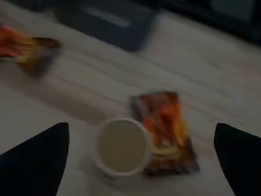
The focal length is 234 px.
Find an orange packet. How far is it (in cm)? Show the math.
Location: (168, 132)
Opposite edges: (154, 91), (173, 174)
Apparent size = √((173 - 154)² + (174 - 91)²) = 85 px
Physical size ≈ 12.3 cm
Distance = focal length · physical size / apparent size = 234 · 12.3 / 85 = 33.9 cm
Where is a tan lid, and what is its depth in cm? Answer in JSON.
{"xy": [121, 146], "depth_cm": 22.5}
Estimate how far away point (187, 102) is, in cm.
37.4
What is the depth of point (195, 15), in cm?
44.7
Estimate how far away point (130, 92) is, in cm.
37.4
